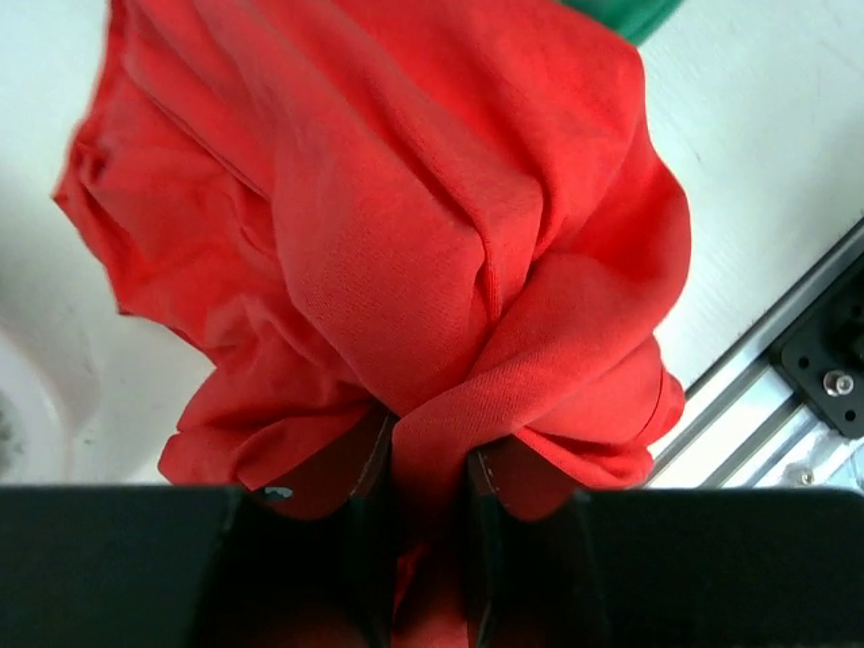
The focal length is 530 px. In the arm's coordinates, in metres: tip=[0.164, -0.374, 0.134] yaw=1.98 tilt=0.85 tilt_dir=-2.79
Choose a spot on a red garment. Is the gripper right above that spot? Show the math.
Red garment: pixel (400, 203)
Where the gripper would land: (429, 393)
Offset right in the picture ≈ -0.007 m
Offset up in the picture ≈ 0.049 m
Picture right, in the arm's axes = (cos(yaw), sin(yaw)) = (cos(1.98), sin(1.98)) = (-0.398, 0.917)
Picture up, in the arm's axes = (-sin(yaw), cos(yaw)) = (-0.917, -0.398)
Move = offset right × picture right + offset up × picture up = -0.007 × (-0.398, 0.917) + 0.049 × (-0.917, -0.398) = (-0.042, -0.026) m
New position = tip + move = (0.164, -0.374) + (-0.042, -0.026) = (0.122, -0.400) m
Distance to move = √((-0.042)² + (-0.026)²) = 0.049 m
Lined up (within 0.02 m)? 0.049 ≥ 0.02, so no
